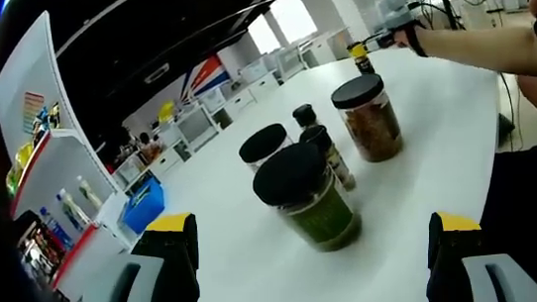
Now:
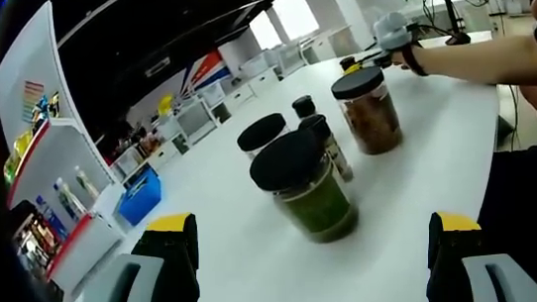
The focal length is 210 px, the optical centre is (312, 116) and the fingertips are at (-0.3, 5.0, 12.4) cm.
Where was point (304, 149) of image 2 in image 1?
[306, 162]
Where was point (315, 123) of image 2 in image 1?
[316, 134]
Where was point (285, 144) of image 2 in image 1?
[287, 157]
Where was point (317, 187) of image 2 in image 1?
[320, 200]
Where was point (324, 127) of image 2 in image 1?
[325, 138]
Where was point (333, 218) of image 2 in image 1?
[337, 228]
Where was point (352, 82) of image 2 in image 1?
[352, 91]
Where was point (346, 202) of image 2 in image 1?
[349, 212]
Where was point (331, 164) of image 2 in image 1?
[333, 176]
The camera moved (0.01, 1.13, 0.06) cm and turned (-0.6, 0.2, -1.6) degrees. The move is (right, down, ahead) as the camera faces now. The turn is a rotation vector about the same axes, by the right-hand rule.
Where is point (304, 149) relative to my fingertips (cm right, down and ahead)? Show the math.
Same point in image 1: (306, 162)
Lens distortion: small
Without the rotation = (306, 162) rotated by (0.6, -0.2, 1.6) degrees = (304, 160)
Shift in y = 160 - 149 = 11 px
Pixels from centre = 160 - 116 = 44 px
Depth = (focal length * move down - pixels from centre * move ahead) / shift = (210 * 1.13 - 44 * 0.06) / 11 = (237.3 - 2.64) / 11 = 234.66 / 11 = 21.3 cm
Right of the camera = (x - centre x) * depth / focal length = (304 - 312) * 21.3 / 210 = -0.8 cm
Down from the camera = (y - centre y) * depth / focal length = (149 - 116) * 21.3 / 210 = 3.3 cm
Offset = (right, down, depth) - fingertips = (-0.8, 3.3, 21.3) - (-0.3, 5.0, 12.4) = (-0.5, -1.7, 8.9) cm
Between the fingers? no
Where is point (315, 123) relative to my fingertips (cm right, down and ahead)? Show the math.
Same point in image 1: (316, 134)
Lens distortion: small
Without the rotation = (316, 134) rotated by (0.6, -0.2, 1.6) degrees = (315, 132)
Shift in y = 132 - 123 = 9 px, too small to triangulate
Depth by eye ~ 27.5 cm
Right of the camera = (x - centre x) * depth / focal length = (315 - 312) * 27.5 / 210 = 0.4 cm
Down from the camera = (y - centre y) * depth / focal length = (123 - 116) * 27.5 / 210 = 0.9 cm
Offset = (right, down, depth) - fingertips = (0.4, 0.9, 27.5) - (-0.3, 5.0, 12.4) = (0.7, -4.1, 15.1) cm
Between the fingers? no
